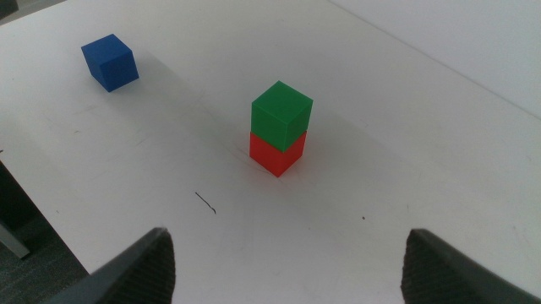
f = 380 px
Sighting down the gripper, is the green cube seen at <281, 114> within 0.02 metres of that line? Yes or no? No.
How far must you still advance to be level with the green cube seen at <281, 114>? 29.7 centimetres.
